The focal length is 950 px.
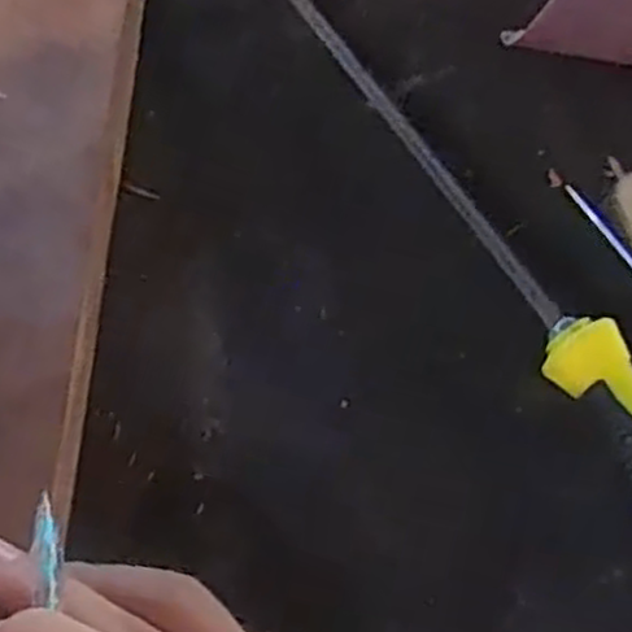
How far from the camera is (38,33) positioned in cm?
33.2

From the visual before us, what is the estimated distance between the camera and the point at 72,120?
0.323m

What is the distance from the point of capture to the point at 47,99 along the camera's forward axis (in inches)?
12.80

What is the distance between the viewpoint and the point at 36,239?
0.308 m

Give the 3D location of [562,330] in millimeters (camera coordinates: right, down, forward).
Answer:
(78, 5, 300)

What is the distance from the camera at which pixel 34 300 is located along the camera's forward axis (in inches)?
11.82

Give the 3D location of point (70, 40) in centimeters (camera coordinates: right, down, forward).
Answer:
(-8.2, -9.2, 33.2)

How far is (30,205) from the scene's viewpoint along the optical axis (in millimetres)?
312

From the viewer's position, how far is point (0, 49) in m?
0.329

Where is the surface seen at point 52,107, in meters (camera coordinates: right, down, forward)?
(-0.086, -0.068, 0.324)

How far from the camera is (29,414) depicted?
11.22 inches

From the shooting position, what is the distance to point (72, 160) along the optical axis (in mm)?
318
